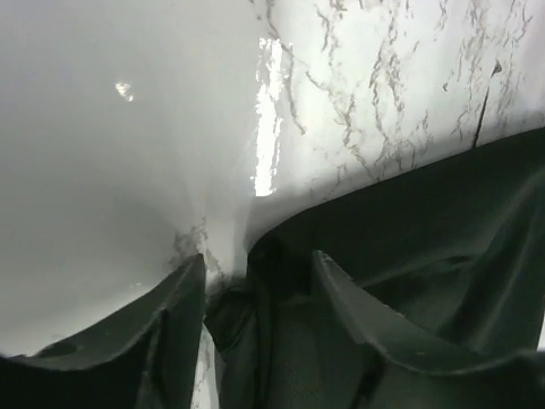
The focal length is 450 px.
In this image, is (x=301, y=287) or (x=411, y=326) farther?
(x=301, y=287)

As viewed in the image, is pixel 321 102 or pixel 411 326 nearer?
pixel 411 326

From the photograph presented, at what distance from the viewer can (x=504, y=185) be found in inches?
8.31

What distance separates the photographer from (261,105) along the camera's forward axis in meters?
0.138

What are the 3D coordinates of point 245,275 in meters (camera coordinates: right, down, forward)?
(-0.010, 0.027, 0.168)

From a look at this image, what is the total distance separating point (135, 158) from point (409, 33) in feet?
0.356

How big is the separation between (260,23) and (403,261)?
0.355ft

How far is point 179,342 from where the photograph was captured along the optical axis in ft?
0.312

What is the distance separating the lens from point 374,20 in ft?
0.492

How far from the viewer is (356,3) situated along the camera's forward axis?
142 millimetres

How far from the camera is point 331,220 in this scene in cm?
16.8

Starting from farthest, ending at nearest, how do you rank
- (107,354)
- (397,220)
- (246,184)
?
(397,220)
(246,184)
(107,354)

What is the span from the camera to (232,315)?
15.9 cm

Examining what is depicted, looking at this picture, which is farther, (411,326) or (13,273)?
(13,273)

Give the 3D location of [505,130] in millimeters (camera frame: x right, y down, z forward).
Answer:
(123, -39, 236)

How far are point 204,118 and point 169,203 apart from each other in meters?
0.028

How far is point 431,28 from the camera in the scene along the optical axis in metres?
0.168

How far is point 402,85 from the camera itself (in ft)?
0.566

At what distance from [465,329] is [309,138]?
0.521 ft

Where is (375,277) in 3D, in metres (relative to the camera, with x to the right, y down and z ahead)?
(0.040, 0.028, 0.174)

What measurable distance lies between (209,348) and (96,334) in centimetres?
10.2

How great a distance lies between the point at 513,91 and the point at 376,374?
21.0 centimetres

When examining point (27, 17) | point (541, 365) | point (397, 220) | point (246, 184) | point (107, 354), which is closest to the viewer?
point (541, 365)
